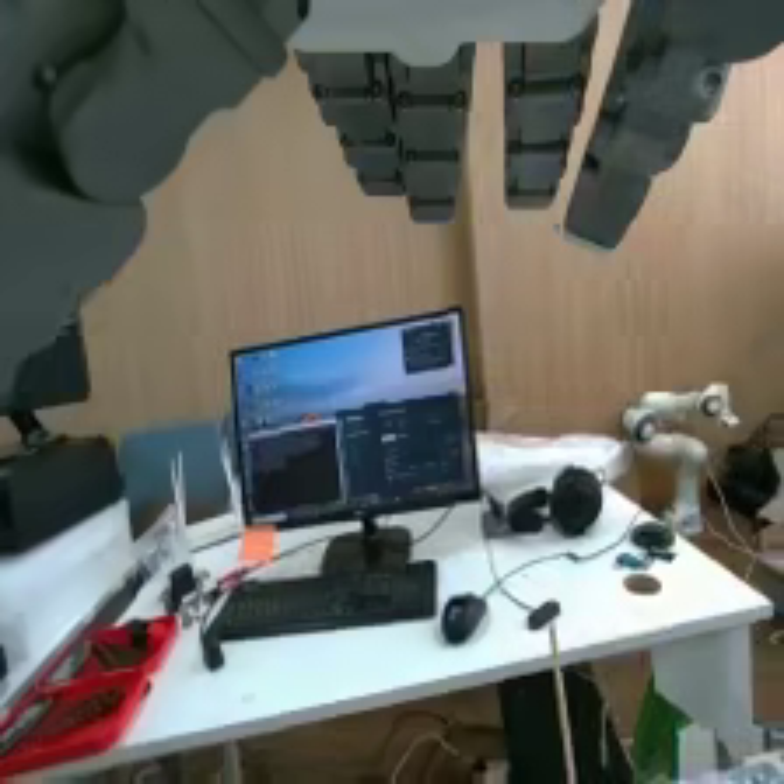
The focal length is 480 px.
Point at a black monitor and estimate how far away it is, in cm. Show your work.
Pixel: (365, 421)
Opposite edges: (238, 454), (472, 433)
Span in the image = √((472 − 238)² + (454 − 433)²) = 235 px
Actual span ≈ 53.1 cm
Distance = focal length × actual span / span in the image = 480 × 53.1 / 235 = 108.5 cm
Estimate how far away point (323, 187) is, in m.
2.714
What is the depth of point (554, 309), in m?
2.581
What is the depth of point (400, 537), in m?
1.123
